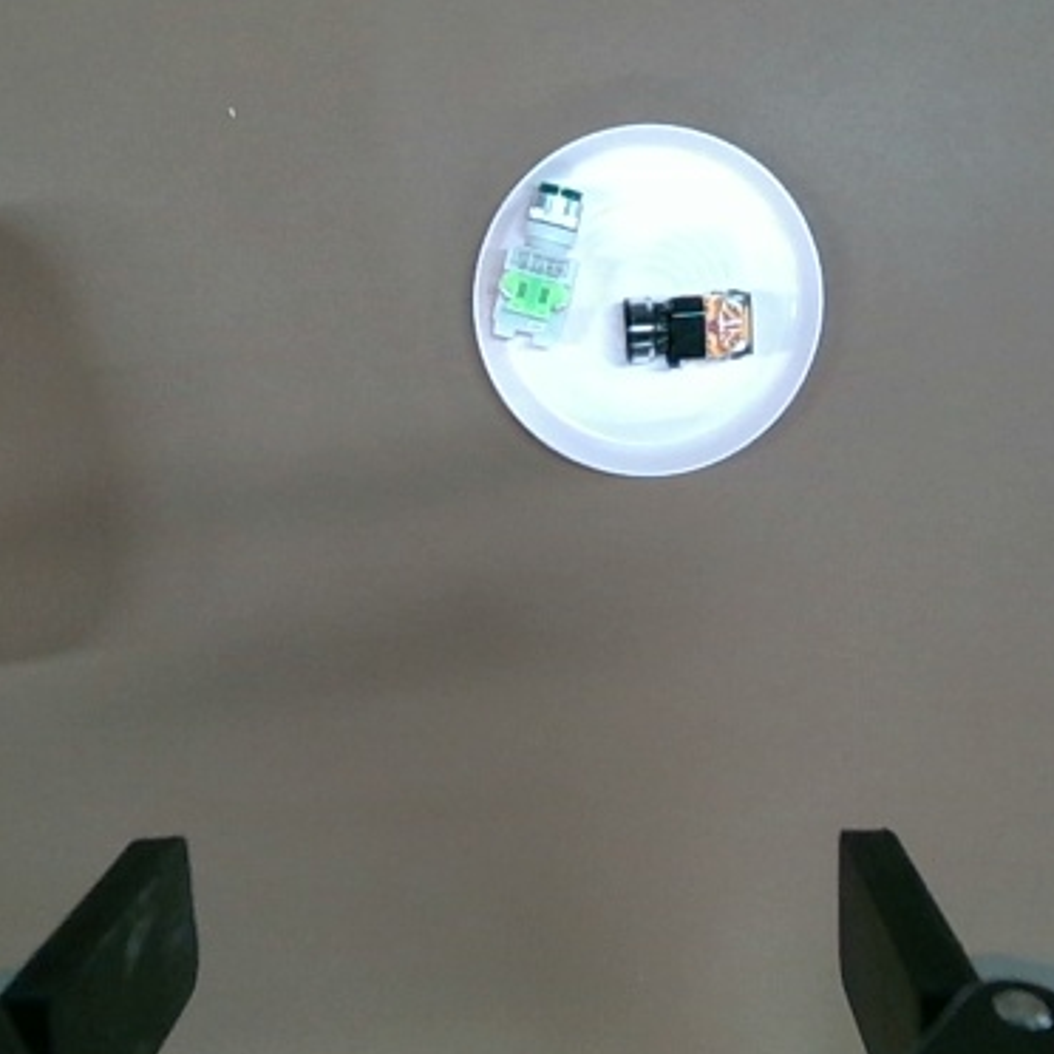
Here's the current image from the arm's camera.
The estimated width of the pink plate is 0.187m.
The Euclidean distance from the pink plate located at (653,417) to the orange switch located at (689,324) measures 0.058m.
